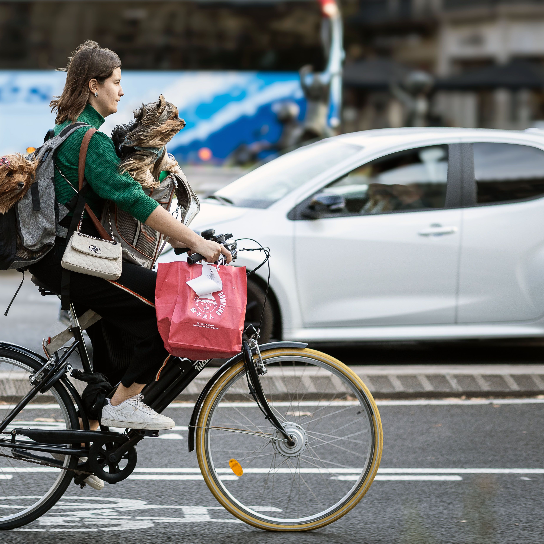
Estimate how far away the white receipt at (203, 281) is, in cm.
709.8
